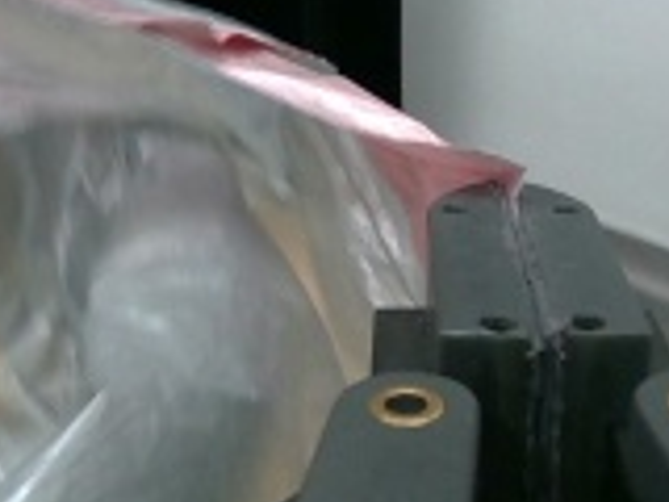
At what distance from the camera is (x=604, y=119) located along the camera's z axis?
5.344 feet

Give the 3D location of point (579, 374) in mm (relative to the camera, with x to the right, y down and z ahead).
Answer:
(21, 10, 76)

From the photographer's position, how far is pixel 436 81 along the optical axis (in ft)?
6.259

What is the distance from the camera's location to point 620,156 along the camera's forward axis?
1.638 meters

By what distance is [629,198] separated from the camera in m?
1.666

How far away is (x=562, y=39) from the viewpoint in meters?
1.628

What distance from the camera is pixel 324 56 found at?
1.642 m

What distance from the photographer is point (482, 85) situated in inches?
71.51

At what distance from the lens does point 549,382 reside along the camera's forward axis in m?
0.077

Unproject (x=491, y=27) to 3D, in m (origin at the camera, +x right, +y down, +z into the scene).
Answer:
(0.309, -0.438, 1.738)

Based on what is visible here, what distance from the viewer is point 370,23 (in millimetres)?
1613
